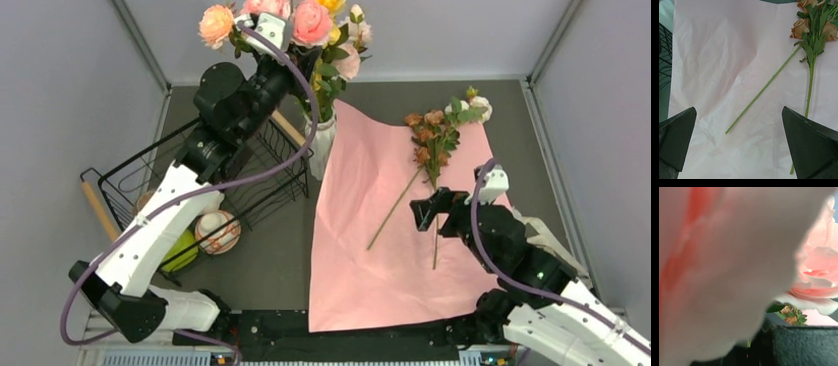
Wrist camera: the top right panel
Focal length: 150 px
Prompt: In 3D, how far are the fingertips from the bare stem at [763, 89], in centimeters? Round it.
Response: Around 22 centimeters

